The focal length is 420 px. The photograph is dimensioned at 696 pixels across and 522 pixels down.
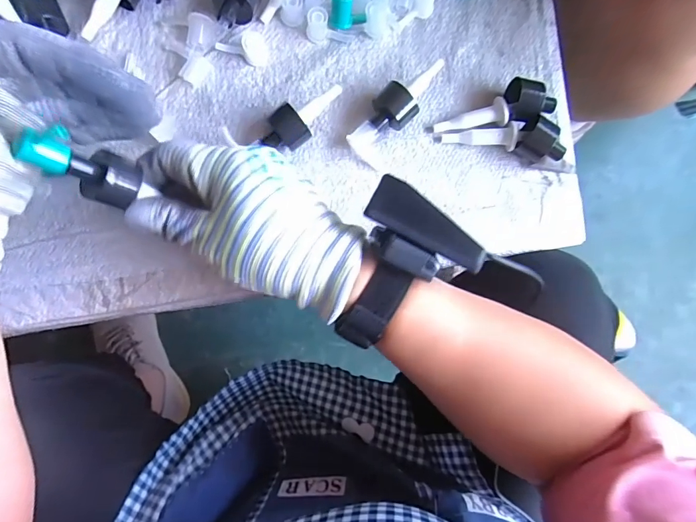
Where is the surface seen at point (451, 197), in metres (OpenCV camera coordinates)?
(0.083, -0.050, 0.334)

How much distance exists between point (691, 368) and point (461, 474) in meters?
0.73

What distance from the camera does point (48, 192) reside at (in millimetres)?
303

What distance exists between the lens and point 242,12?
301 mm

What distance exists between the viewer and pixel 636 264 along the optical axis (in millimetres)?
801

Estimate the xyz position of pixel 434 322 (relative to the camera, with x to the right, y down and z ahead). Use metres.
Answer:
(0.049, 0.035, 0.238)

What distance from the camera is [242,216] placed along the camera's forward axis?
8.98 inches

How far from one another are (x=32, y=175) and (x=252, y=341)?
52.0 centimetres

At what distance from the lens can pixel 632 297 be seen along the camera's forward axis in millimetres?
807

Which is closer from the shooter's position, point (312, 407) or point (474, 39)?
point (474, 39)

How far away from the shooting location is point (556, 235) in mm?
342

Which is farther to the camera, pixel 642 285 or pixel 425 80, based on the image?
pixel 642 285

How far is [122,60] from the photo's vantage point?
0.31 meters

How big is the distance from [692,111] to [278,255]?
545 mm

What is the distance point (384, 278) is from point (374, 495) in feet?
0.73

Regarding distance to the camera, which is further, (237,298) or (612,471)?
(237,298)

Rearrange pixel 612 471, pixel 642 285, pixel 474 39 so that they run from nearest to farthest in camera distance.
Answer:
pixel 612 471 → pixel 474 39 → pixel 642 285

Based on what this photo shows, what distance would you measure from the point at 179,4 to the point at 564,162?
0.32 meters

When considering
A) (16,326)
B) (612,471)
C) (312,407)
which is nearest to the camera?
(612,471)

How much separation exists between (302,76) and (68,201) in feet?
0.64

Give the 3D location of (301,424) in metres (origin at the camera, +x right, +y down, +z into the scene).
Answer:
(-0.042, 0.148, 0.379)

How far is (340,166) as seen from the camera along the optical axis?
0.33 meters

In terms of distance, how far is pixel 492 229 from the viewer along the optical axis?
337 millimetres
